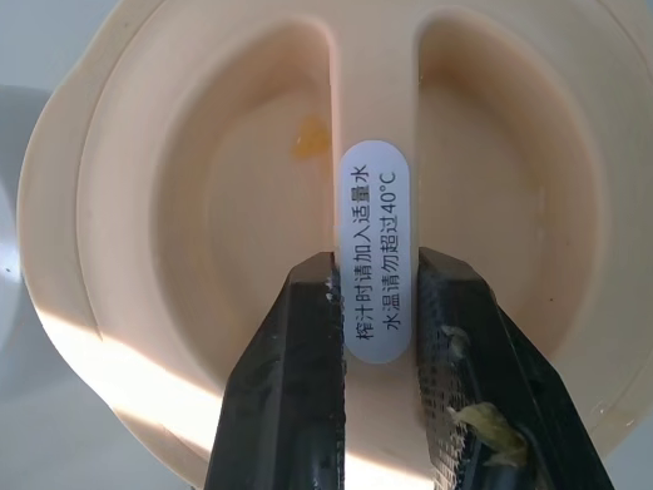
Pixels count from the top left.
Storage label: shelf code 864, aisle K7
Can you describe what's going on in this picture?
A round, peach-coloured plastic item with two deep hollows is seen close up, with a bar running between them that carries a white label in Chinese. Two black gripper jaws sit on either side of the bar. There is an orange bit in the left hollow, a yellowish scrap on the right jaw and a bright patch of sunlight at the lower left.
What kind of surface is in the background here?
A plain, pale greyish-white surface, partly lit by sunlight.
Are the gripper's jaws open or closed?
Partly open, around the central bar
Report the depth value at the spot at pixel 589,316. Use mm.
approx. 98 mm
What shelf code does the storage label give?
Shelf code 864
